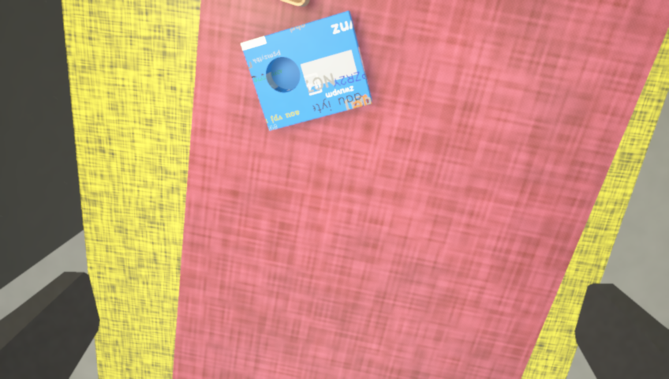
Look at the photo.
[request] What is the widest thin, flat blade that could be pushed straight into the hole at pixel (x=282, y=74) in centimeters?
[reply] 2.8 cm
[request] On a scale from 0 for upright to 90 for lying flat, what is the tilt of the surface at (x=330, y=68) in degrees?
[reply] 90°
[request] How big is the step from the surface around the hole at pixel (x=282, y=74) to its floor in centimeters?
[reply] 1.9 cm
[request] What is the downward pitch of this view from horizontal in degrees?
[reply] 69°
